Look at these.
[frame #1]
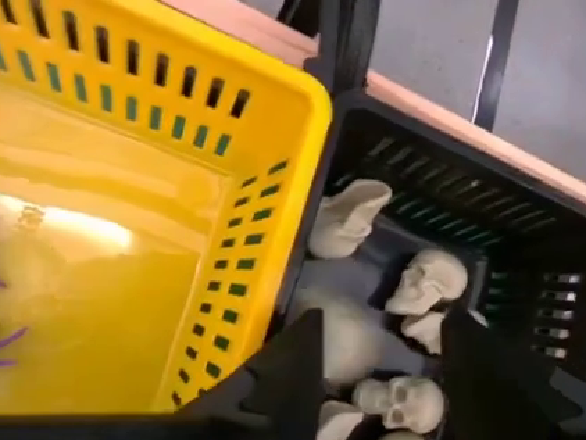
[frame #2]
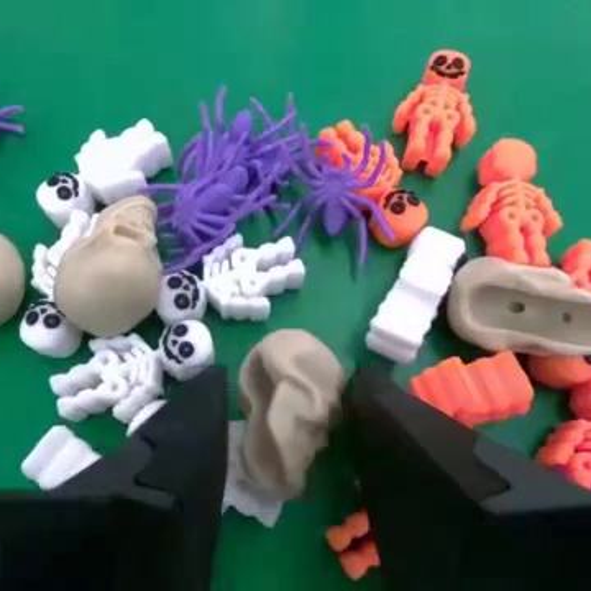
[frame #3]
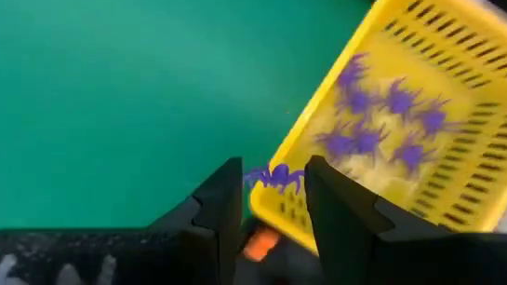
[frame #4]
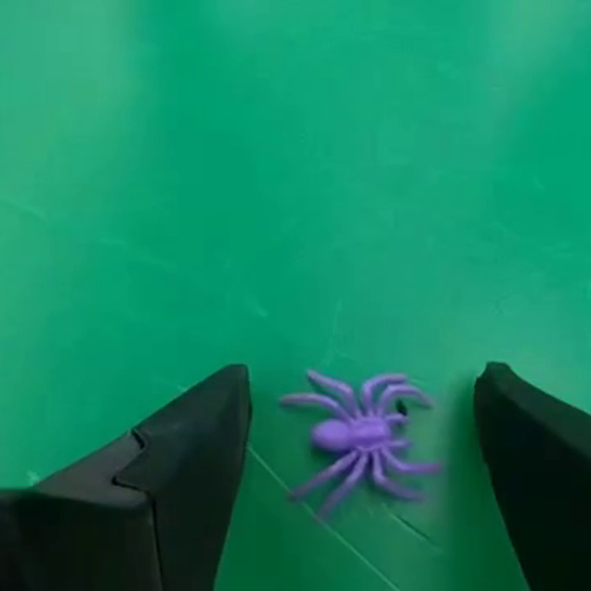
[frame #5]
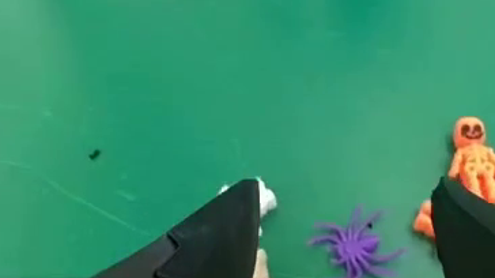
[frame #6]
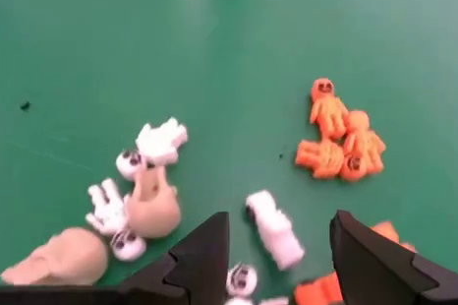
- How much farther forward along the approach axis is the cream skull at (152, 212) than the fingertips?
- 1.6 centimeters.
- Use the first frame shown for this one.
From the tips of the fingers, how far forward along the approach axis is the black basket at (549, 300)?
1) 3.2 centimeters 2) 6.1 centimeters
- 2) 6.1 centimeters
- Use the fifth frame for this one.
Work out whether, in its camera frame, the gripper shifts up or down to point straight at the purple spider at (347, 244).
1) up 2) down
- 2) down
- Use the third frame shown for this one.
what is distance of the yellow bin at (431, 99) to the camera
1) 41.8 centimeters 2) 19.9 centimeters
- 2) 19.9 centimeters
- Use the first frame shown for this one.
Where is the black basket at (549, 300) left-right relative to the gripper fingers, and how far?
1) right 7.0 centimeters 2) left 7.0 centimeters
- 1) right 7.0 centimeters
